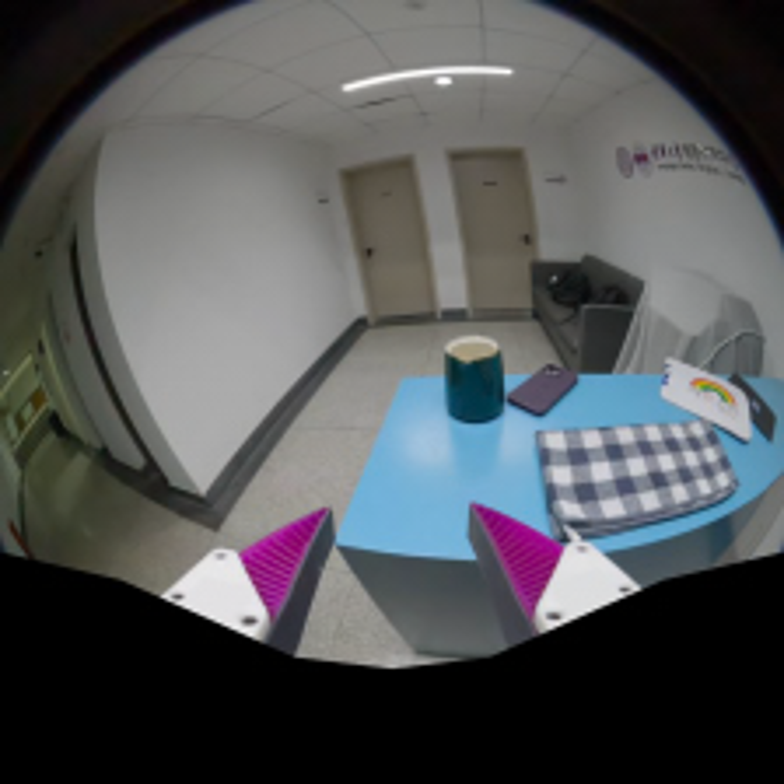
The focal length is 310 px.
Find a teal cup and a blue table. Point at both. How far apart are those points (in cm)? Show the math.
Teal cup: pixel (470, 376), depth ≈ 46.2 cm
Blue table: pixel (439, 474), depth ≈ 42.2 cm
Difference across the image ≈ 15.1 cm
Depth difference = 46.2 - 42.2 = 4.0 cm
Total distance = √(difference across the image² + depth difference²) = √(15.1² + 4.0²) = 15.6 cm
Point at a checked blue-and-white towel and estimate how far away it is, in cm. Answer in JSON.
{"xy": [635, 474], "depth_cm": 30.7}
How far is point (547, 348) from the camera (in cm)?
260.4
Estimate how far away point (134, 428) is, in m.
1.398
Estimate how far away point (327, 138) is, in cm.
266.1
